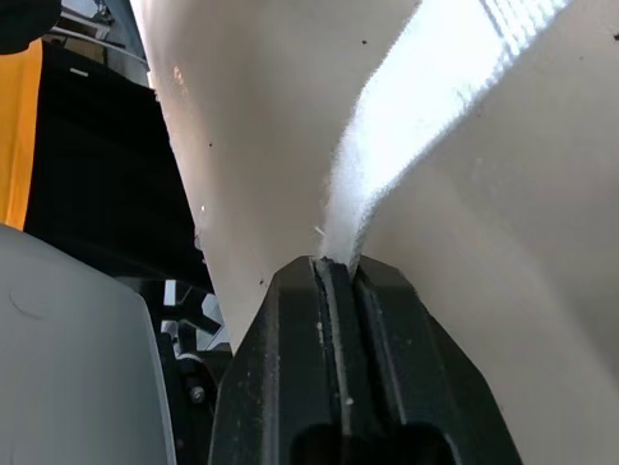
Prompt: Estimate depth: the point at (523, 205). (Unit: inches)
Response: 3.9

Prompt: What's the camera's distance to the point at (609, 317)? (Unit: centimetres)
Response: 8.6

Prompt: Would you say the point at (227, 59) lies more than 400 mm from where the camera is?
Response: No.

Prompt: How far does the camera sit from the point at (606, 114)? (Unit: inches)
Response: 3.6

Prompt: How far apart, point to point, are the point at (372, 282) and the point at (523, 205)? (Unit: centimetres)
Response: 4.1

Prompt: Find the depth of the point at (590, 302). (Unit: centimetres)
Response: 8.9

